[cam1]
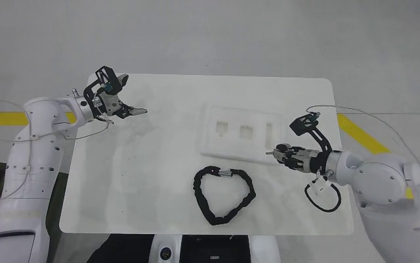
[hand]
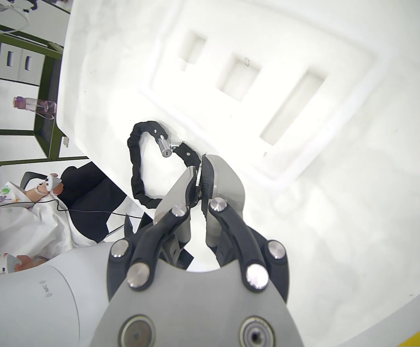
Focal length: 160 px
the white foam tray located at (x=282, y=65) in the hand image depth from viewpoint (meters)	0.189
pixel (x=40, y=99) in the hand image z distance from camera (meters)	0.939
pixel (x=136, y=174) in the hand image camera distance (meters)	0.383
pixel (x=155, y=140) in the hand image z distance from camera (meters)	0.320
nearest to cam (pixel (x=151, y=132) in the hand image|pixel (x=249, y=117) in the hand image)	pixel (x=249, y=117) in the hand image
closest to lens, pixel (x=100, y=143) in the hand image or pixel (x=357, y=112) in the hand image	pixel (x=357, y=112) in the hand image
